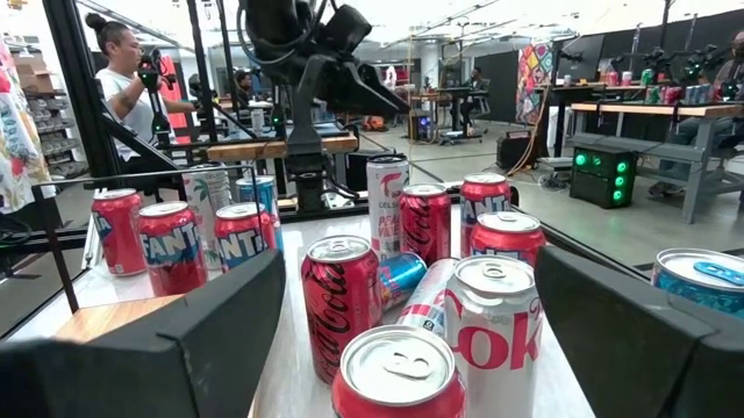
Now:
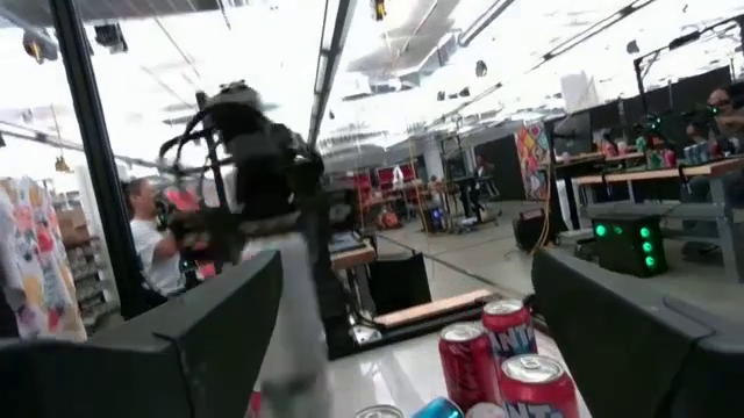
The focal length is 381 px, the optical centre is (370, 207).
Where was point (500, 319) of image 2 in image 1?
[479, 188]
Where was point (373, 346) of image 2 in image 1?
[344, 214]
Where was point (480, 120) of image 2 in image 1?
[487, 29]
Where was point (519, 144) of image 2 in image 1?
[521, 62]
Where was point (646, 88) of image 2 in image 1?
[670, 19]
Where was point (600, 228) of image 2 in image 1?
[580, 157]
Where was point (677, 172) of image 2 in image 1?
[671, 110]
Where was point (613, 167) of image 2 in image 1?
[610, 98]
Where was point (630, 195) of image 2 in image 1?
[618, 128]
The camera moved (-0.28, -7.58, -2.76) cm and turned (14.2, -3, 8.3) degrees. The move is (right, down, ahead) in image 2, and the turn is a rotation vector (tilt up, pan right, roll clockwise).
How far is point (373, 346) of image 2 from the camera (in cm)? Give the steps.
Same point in image 1: (344, 214)
Lens distortion: small
Without the rotation = (344, 214) rotated by (-14.2, 3, -8.3) degrees = (372, 313)
Shift in y = 313 - 346 = -33 px
Pixels from centre = 313 - 207 = 106 px
Depth = (focal length * move down - pixels from centre * move ahead) / shift = (381 * (-7.58) - 106 * (-2.76)) / (-33) = (-2887.98 - (-292.56)) / (-33) = -2595.42 / (-33) = 78.6 cm
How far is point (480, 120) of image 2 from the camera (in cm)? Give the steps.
Same point in image 1: (487, 29)
Lens distortion: small
Without the rotation = (487, 29) rotated by (-14.2, 3, -8.3) degrees = (480, 117)
Shift in y = 117 - 120 = -3 px, too small to triangulate
Depth by eye ~ 532.3 cm
